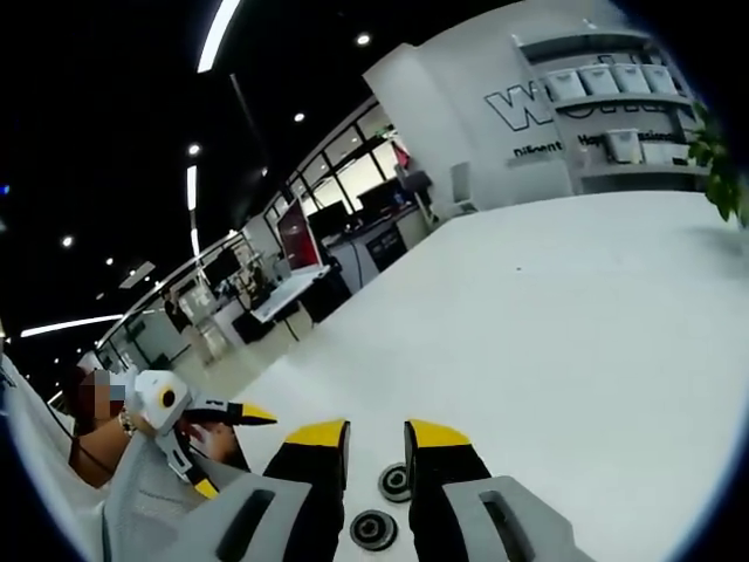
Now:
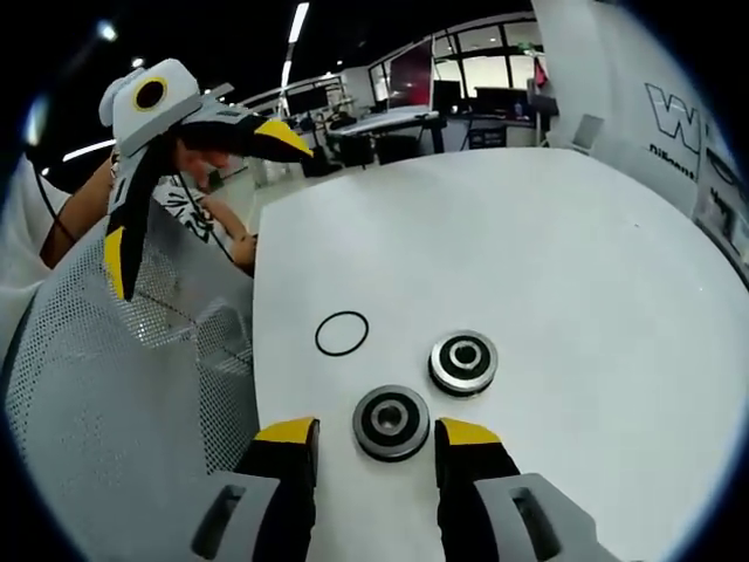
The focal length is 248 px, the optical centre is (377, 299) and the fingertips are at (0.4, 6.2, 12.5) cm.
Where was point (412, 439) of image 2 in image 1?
[384, 536]
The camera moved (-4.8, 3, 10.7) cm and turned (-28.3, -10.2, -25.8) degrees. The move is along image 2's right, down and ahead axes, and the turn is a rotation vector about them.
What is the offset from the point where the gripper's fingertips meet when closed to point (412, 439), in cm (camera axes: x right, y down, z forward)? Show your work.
Same point in image 1: (384, 536)
Lens distortion: too large to triangulate
Depth ≈ 11.2 cm
Right of the camera ≈ 1.8 cm
Down from the camera ≈ 7.2 cm
From the fingertips = (right, down, depth) − fingertips = (1.8, 7.2, 11.2) − (0.4, 6.2, 12.5) = (1.4, 1.0, -1.3) cm
Between the fingers? maybe
